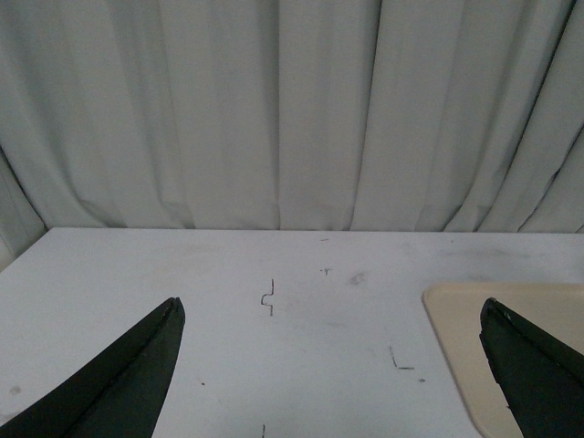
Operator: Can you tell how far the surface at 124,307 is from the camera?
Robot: Its depth is about 466 mm.
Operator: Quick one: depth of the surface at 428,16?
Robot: I'd estimate 415 mm.
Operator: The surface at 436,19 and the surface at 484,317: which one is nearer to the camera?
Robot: The surface at 484,317.
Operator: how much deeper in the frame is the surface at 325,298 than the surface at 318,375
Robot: Around 101 mm deeper.
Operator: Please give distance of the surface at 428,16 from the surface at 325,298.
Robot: I'd say 361 mm.
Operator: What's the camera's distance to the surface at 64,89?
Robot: I'd say 482 mm.
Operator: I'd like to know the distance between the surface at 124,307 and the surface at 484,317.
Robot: My estimate is 463 mm.
